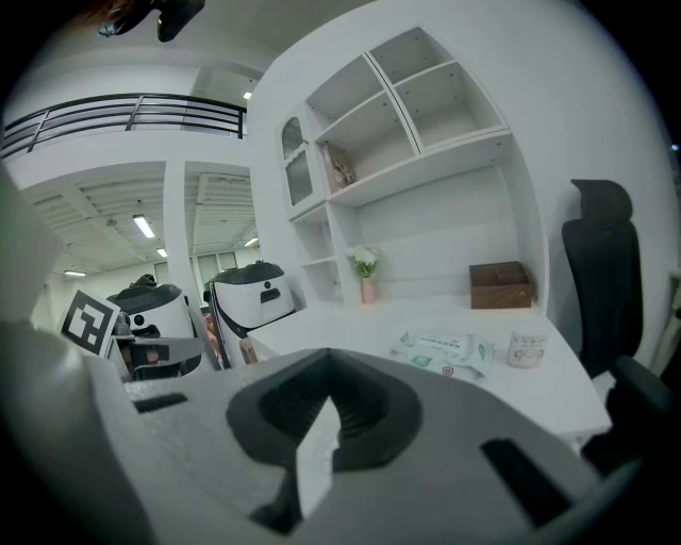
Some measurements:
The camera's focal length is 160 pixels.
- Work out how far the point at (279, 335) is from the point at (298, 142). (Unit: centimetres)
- 93 cm
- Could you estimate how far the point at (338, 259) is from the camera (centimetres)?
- 68 cm
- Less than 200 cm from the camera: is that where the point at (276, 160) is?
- Yes
